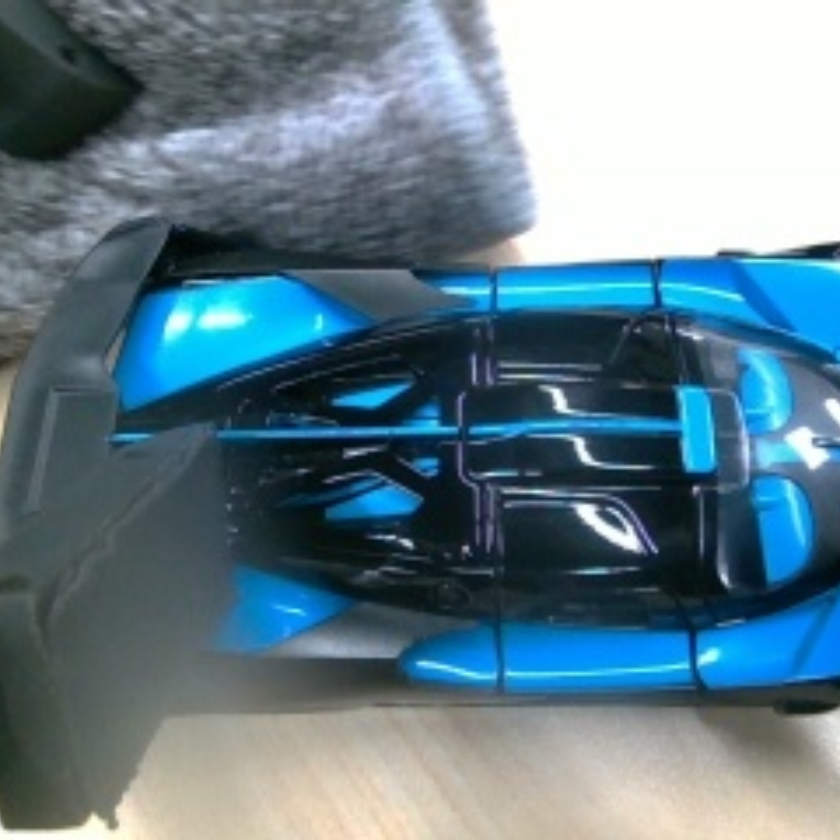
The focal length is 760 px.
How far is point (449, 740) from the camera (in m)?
0.12
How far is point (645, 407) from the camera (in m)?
0.10
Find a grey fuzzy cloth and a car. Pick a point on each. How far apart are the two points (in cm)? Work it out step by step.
Grey fuzzy cloth: pixel (313, 131), depth ≈ 11.2 cm
Car: pixel (554, 449), depth ≈ 9.4 cm
Offset across the image ≈ 5.7 cm
Depth offset = 11.2 - 9.4 = 1.8 cm
Straight-line distance = √(offset across the image² + depth offset²) = √(5.7² + 1.8²) = 6.0 cm
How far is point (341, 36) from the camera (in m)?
0.11
